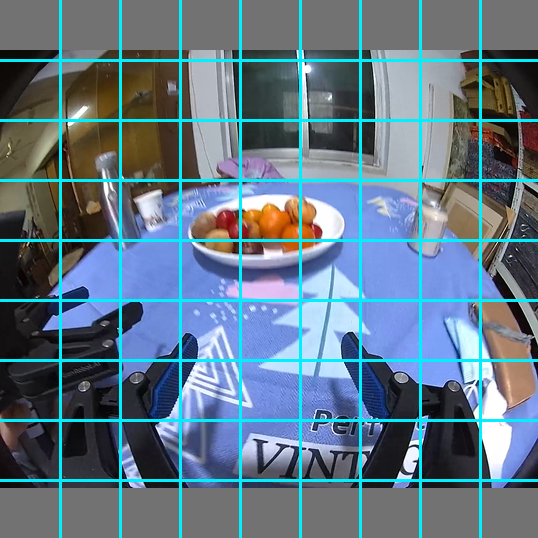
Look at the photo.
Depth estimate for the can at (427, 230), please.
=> About 10 inches
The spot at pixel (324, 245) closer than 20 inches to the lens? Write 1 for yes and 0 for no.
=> 1
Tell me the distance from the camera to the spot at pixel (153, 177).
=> About 50 inches
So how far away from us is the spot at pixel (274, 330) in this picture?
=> About 8 inches
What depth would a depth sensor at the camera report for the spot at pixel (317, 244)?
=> About 12 inches
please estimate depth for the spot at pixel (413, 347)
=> About 7 inches
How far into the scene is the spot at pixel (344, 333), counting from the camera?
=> About 8 inches
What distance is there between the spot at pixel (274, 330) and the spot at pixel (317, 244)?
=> About 6 inches
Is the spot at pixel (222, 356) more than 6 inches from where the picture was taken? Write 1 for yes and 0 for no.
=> 1
